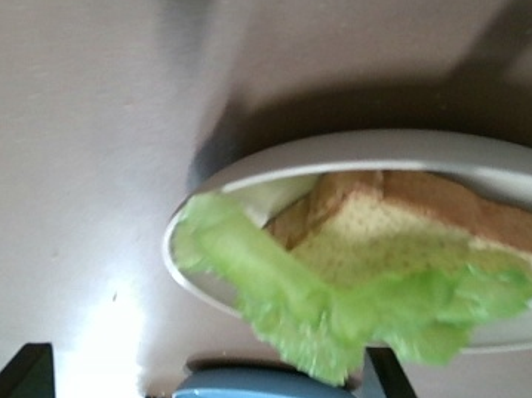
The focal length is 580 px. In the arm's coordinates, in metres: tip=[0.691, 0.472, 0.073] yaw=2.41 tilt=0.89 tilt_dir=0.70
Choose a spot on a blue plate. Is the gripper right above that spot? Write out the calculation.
Blue plate: pixel (264, 389)
Spot straight below the gripper: (255, 133)
Offset right in the picture ≈ 0.010 m
Offset up in the picture ≈ -0.362 m
Picture right, in the arm's axes = (cos(yaw), sin(yaw)) = (cos(2.41), sin(2.41)) = (-0.744, 0.668)
Picture up, in the arm's axes = (-sin(yaw), cos(yaw)) = (-0.668, -0.744)
Move = offset right * picture right + offset up * picture up = 0.010 * (-0.744, 0.668) + (-0.362) * (-0.668, -0.744) = (0.234, 0.276) m
Goal = tip + move = (0.691, 0.472) + (0.234, 0.276) = (0.925, 0.748) m
Distance to move = sqrt(0.234^2 + 0.276^2) = 0.362 m
Lined up (within 0.02 m)? 0.362 >= 0.02, so no
